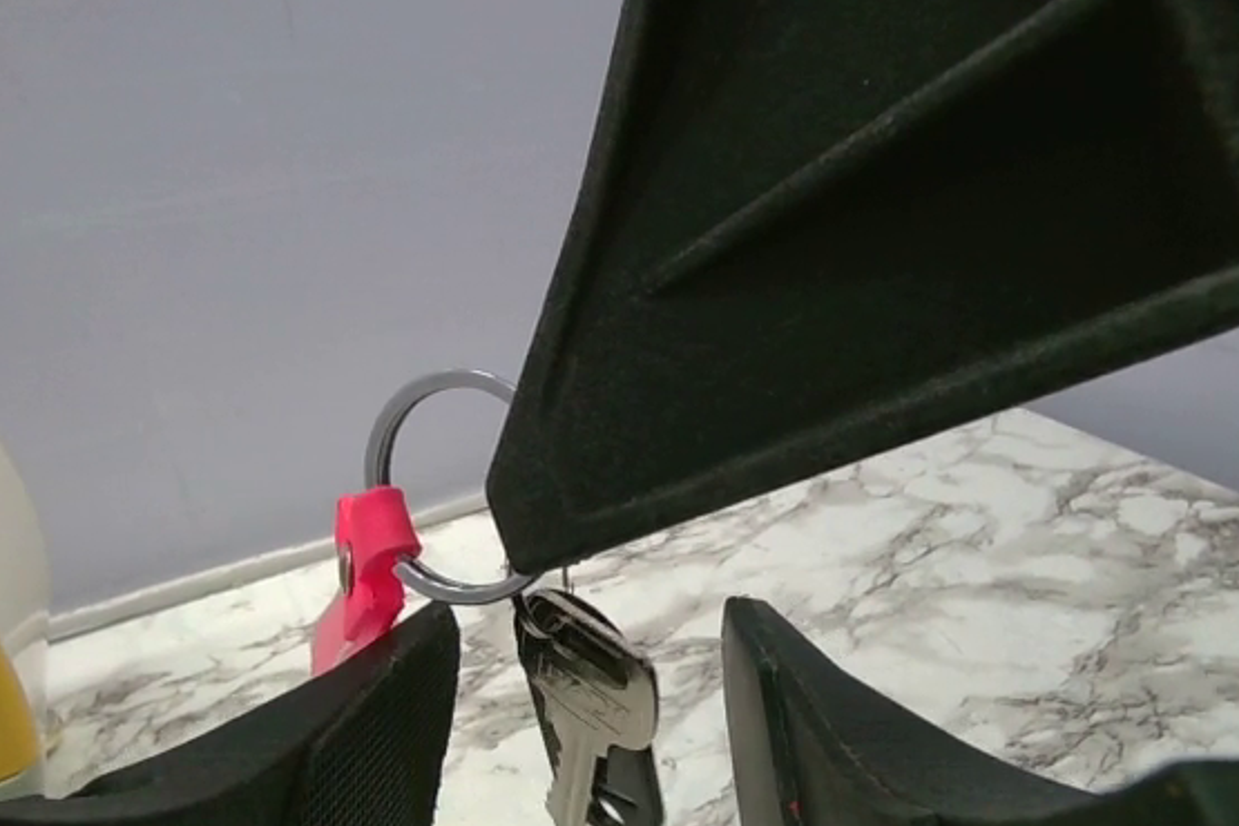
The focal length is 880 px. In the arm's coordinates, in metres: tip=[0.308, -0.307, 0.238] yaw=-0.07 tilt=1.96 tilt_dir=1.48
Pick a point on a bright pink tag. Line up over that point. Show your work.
Bright pink tag: pixel (373, 530)
Going straight down, the gripper lands: below the picture
Gap right in the picture ~ -0.027 m
Gap up in the picture ~ -0.018 m (as if seen from straight overhead; perspective puts the point's pixel above the landing spot)
Picture right, in the arm's axes = (cos(yaw), sin(yaw)) = (cos(-0.07), sin(-0.07)) = (0.998, -0.070)
Picture up, in the arm's axes = (-sin(yaw), cos(yaw)) = (0.070, 0.998)
Move = gap right * picture right + gap up * picture up = -0.027 * (0.998, -0.070) + (-0.018) * (0.070, 0.998) = (-0.028, -0.016) m
New position = tip + move = (0.308, -0.307) + (-0.028, -0.016) = (0.280, -0.323) m
Distance to move = sqrt((-0.028)**2 + (-0.016)**2) = 0.032 m
Lined up before moving (within 0.02 m)? 0.032 >= 0.02, so no
